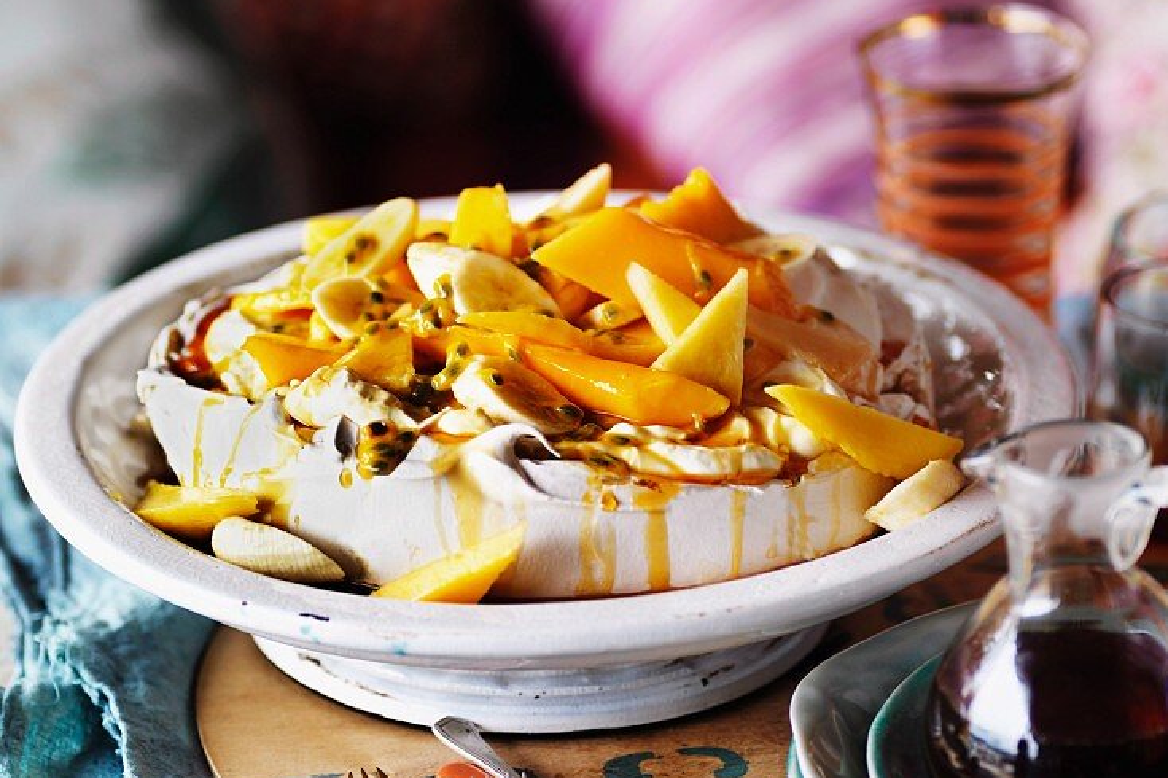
Q1. Measure the width of the glass tumbler seen at [977, 134] from the image. (Unit: cm) Leave out the unit.
A1. 7.9

Q2. Is it the meringue dessert or the mango slice seen at [662, 256] that's larger?
A2. meringue dessert

Q3. I'm curious how long the white plate seen at [514, 635] is. (Unit: cm) Leave out the unit.
A3. 30.0

Q4. Along whichever side is longest, how long is the banana slice seen at [474, 280], in cm? Leave out the unit.
A4. 5.0

Q5. Please compare the glass jug of syrup and the glass tumbler seen at [977, 134] and say which is nearer to the camera.
A5. glass jug of syrup

